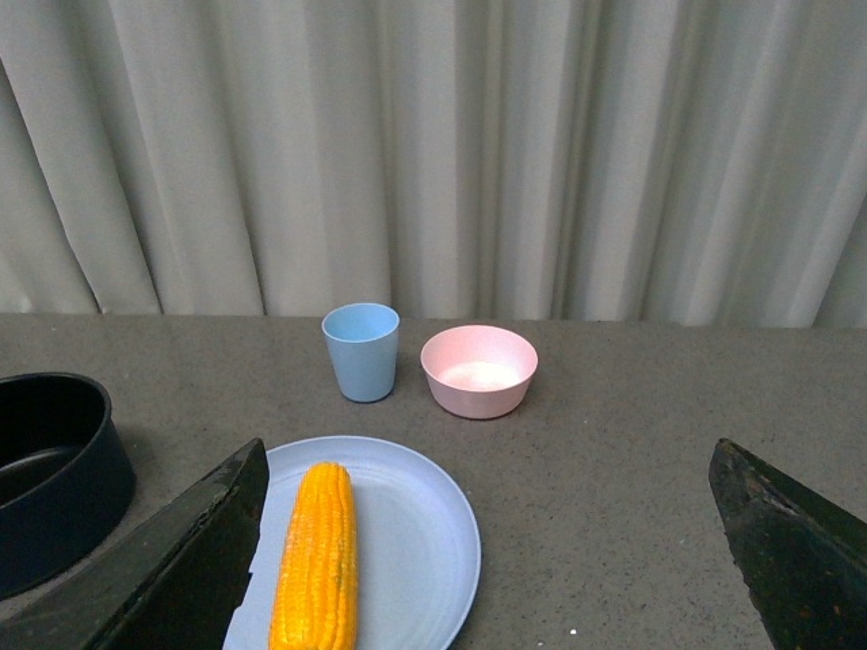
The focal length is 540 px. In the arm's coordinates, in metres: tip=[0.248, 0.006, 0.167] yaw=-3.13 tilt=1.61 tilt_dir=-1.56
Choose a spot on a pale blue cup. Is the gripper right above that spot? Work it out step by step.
Pale blue cup: at (362, 350)
Where the gripper would land: below the image
Gap right in the image ≈ -0.083 m
Gap up in the image ≈ 0.372 m
Image right, in the arm's axes = (cos(yaw), sin(yaw)) = (cos(-3.13), sin(-3.13)) = (-1.000, -0.012)
Image up, in the arm's axes = (-sin(yaw), cos(yaw)) = (0.012, -1.000)
Move = gap right × image right + gap up × image up = -0.083 × (-1.000, -0.012) + 0.372 × (0.012, -1.000) = (0.087, -0.371) m
Target = tip + move = (0.248, 0.006) + (0.087, -0.371) = (0.335, -0.365) m
Distance to move = √(0.087² + (-0.371)²) = 0.381 m
Lined up (within 0.02 m)? 0.381 ≥ 0.02, so no
